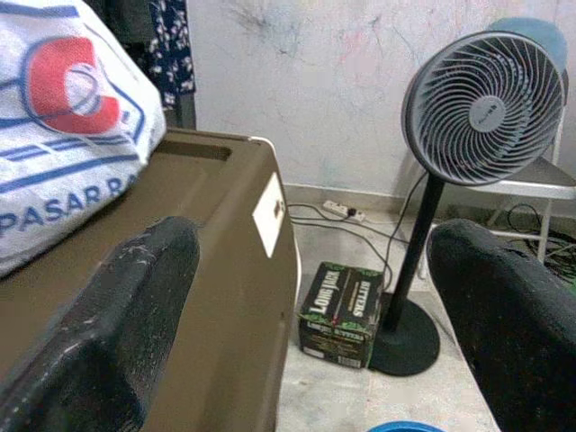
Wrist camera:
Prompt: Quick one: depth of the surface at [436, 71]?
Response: Around 60.1 centimetres.

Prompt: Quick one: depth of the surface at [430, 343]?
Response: Around 100.8 centimetres.

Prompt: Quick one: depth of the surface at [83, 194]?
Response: Around 25.0 centimetres.

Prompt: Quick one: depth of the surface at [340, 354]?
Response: Around 92.8 centimetres.

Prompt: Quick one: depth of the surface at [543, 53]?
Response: Around 59.2 centimetres.

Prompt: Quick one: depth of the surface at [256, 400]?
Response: Around 29.7 centimetres.

